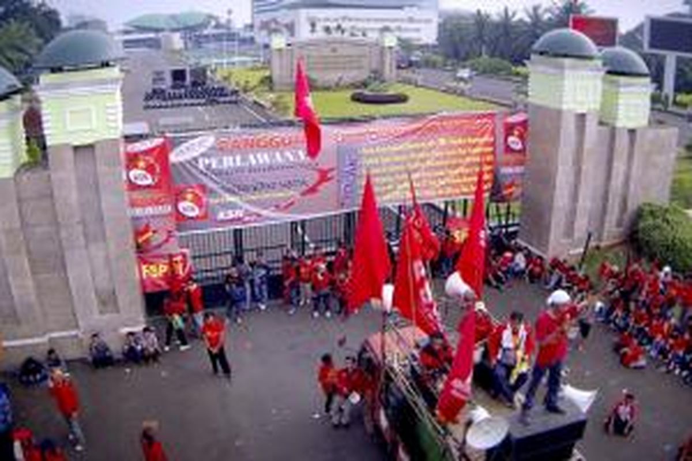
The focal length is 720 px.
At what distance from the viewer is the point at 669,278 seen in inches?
719

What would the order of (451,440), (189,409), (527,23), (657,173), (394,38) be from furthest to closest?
(527,23), (394,38), (657,173), (189,409), (451,440)

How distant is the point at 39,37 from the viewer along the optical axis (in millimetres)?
75125

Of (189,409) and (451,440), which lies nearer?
(451,440)

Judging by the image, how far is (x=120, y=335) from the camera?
1712cm

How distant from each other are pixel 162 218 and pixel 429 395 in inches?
366

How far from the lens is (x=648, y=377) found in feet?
53.1

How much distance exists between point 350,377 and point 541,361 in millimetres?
4372

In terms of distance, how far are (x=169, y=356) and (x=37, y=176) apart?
5.14m

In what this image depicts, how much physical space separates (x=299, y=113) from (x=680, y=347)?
10040 millimetres

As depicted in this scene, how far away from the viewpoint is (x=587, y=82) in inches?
778

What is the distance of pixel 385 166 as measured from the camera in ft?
64.4

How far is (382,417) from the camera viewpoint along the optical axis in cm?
1297

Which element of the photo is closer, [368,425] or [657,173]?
[368,425]

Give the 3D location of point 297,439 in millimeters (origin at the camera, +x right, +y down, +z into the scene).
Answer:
(-949, 4083, 14055)

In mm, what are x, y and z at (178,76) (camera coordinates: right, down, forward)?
(-15338, -14124, 66062)

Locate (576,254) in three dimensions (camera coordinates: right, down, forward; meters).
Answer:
(6.87, 0.73, 21.45)

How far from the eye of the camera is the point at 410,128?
773 inches

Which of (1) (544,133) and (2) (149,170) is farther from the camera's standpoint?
(1) (544,133)

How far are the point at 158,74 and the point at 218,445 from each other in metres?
58.9

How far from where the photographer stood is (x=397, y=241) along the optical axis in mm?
21688

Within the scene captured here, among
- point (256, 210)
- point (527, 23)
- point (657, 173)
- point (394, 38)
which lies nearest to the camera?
point (256, 210)

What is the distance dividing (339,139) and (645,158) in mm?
9538
